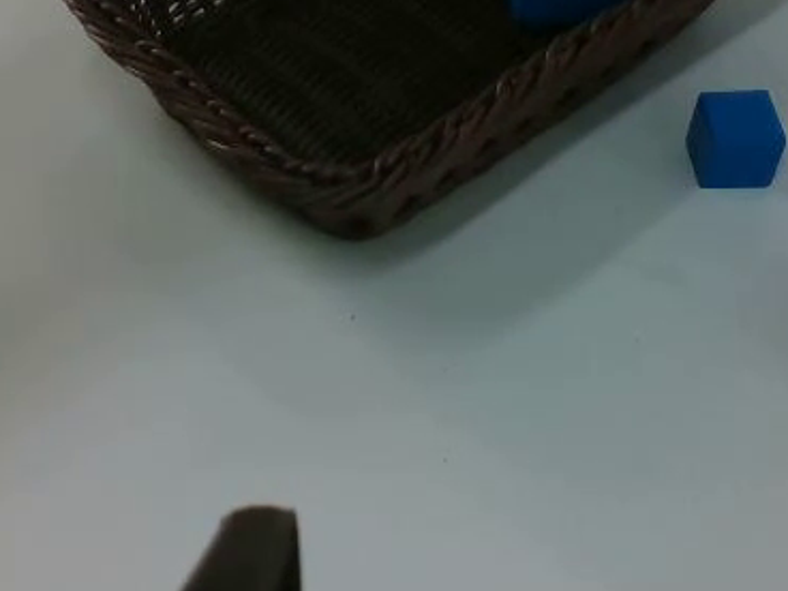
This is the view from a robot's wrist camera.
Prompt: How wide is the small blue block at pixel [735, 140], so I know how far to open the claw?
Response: about 39 mm

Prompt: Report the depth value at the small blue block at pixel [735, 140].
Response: about 522 mm

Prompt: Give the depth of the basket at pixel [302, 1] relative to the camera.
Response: about 605 mm

